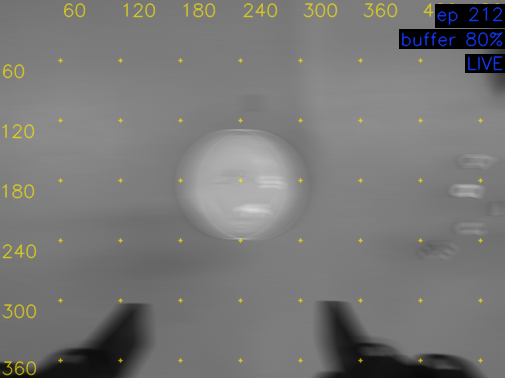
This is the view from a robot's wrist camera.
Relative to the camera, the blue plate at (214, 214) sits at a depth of 56.5 cm.
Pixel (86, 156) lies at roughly 56.4 cm from the camera.
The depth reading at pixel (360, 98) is 54.1 cm.
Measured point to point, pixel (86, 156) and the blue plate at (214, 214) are 25.9 cm apart.
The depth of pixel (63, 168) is 56.8 cm.
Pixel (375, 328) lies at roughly 59.4 cm from the camera.
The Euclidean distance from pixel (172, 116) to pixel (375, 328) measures 56.0 cm.
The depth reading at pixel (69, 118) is 55.6 cm.
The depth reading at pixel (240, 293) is 59.1 cm.
